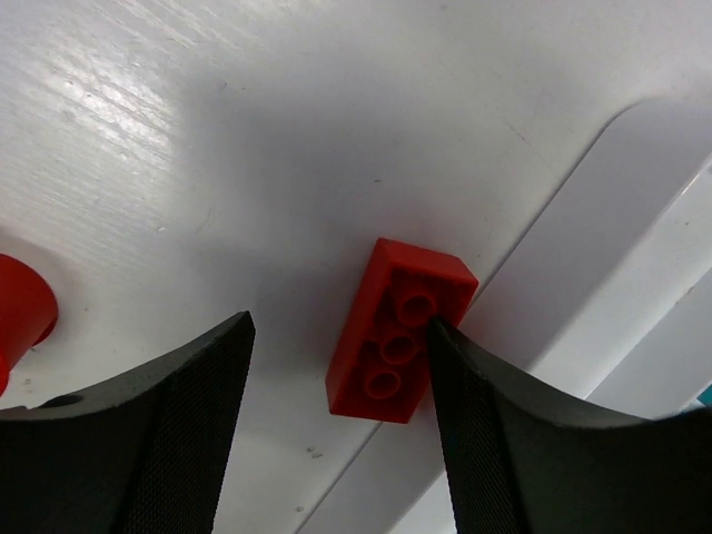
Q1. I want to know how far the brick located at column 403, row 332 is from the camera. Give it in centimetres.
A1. about 14.3 cm

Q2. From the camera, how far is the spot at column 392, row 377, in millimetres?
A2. about 154 mm

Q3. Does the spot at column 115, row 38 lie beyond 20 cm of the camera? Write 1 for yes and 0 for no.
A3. 0

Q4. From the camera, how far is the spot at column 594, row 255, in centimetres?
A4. about 12.6 cm

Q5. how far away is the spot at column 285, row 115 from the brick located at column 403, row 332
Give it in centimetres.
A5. about 7.7 cm

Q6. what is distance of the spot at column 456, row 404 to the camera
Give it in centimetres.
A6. about 10.5 cm

